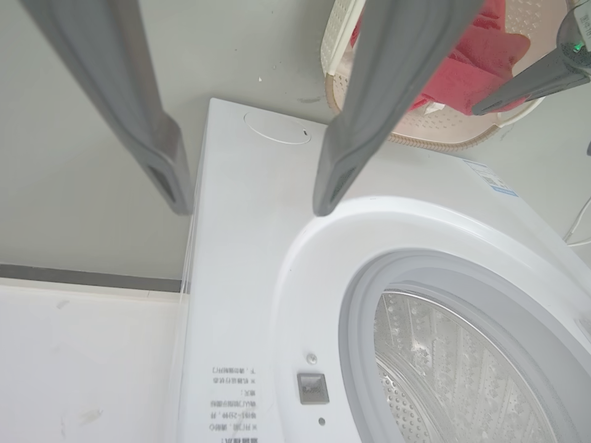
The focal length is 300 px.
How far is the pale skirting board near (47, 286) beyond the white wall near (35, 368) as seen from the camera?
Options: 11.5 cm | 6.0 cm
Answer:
11.5 cm
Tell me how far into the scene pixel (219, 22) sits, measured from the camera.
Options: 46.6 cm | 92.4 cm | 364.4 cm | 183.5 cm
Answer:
46.6 cm
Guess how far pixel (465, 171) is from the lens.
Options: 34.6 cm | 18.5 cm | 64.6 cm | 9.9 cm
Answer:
64.6 cm
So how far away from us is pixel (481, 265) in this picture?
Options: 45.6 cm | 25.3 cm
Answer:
45.6 cm
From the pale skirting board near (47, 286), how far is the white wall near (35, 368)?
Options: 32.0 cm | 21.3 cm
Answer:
21.3 cm
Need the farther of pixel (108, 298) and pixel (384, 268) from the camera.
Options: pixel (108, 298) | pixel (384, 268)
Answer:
pixel (108, 298)
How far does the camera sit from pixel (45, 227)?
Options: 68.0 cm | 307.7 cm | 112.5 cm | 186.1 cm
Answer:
68.0 cm
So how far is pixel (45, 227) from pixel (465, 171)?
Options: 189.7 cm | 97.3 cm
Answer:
97.3 cm
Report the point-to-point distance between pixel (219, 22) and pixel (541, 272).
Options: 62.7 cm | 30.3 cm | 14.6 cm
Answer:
62.7 cm
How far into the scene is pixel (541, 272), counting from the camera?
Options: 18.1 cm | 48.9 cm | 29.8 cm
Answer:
48.9 cm
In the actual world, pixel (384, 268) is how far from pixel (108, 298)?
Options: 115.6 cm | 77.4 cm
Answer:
77.4 cm
